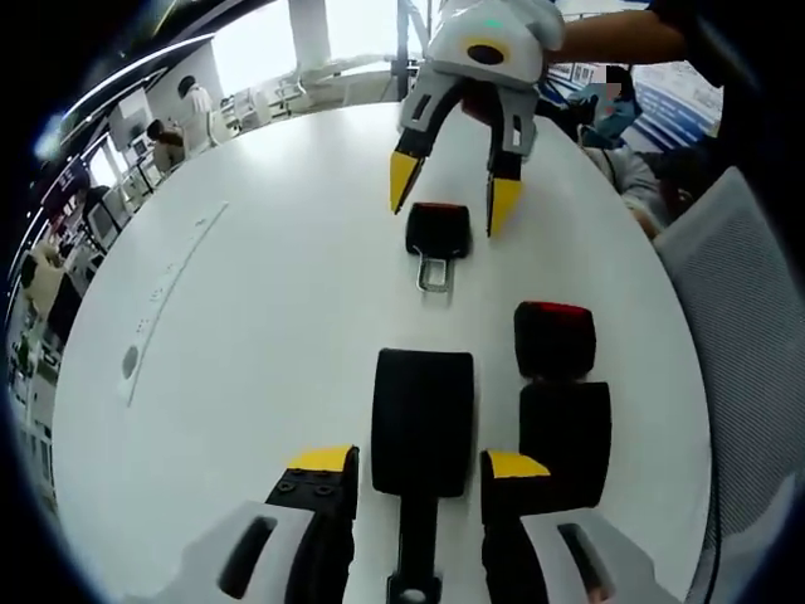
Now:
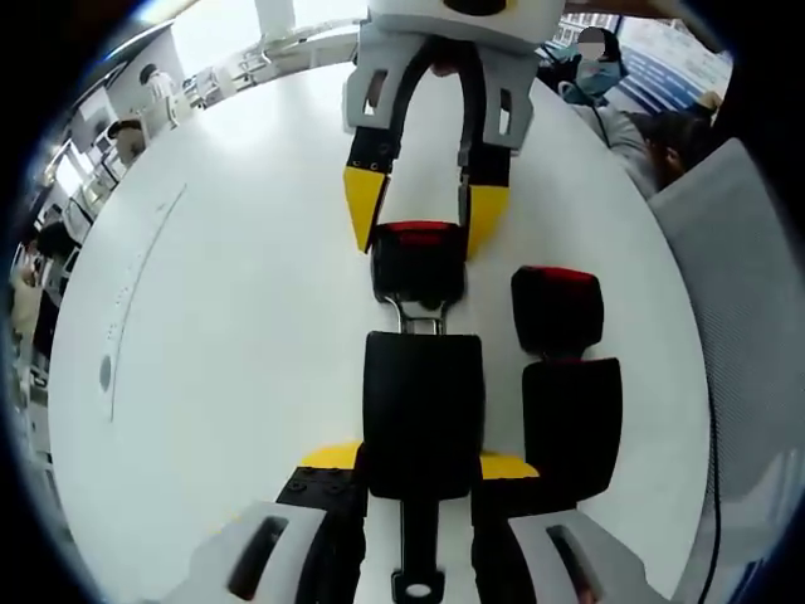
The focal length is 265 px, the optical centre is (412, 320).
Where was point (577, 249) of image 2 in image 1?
[580, 287]
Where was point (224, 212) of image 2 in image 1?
[263, 232]
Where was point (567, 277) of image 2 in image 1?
[563, 312]
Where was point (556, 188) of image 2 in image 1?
[565, 230]
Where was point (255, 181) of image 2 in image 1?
[293, 208]
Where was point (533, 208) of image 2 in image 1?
[542, 249]
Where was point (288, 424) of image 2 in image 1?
[308, 424]
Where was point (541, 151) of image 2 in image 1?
[553, 195]
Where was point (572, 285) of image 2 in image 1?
[568, 318]
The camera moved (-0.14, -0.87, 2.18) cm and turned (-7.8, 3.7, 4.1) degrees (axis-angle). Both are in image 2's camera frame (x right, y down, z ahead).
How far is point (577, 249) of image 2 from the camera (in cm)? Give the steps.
Same point in image 1: (580, 287)
Lens distortion: too large to triangulate
Estimated depth ≈ 16.7 cm
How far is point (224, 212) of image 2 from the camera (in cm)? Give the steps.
Same point in image 1: (263, 232)
Lens distortion: too large to triangulate
Estimated depth ≈ 17.9 cm
